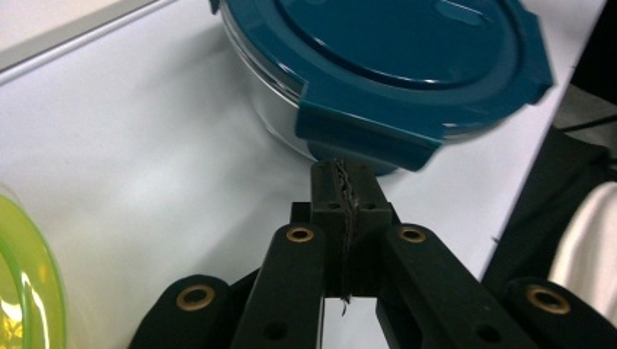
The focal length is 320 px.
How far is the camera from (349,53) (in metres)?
0.115

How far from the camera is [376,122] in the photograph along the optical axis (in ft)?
0.345

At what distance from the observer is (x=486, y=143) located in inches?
8.02

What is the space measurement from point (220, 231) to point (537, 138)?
216 mm

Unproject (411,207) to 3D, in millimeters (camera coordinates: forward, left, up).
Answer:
(170, -55, -17)

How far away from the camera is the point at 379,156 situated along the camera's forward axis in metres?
0.099

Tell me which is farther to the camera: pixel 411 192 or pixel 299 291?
pixel 411 192

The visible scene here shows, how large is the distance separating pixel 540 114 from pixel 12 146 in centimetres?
31.9

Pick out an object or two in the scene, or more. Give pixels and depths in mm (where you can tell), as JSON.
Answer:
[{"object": "yellow-green lid", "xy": [25, 284]}, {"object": "dark blue clip lid", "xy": [393, 66], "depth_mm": 117}]

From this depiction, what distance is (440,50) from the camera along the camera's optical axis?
0.417ft

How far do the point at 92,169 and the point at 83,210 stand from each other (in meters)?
0.020

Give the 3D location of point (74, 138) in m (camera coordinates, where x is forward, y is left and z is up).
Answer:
(0.153, 0.114, 0.018)

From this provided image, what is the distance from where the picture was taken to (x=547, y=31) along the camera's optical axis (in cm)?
28.6

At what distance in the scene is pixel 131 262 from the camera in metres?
0.132

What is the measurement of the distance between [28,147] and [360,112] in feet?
0.504

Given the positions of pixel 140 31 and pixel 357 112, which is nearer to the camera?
pixel 357 112

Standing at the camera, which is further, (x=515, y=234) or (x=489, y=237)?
(x=515, y=234)

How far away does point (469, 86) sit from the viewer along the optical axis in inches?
4.86
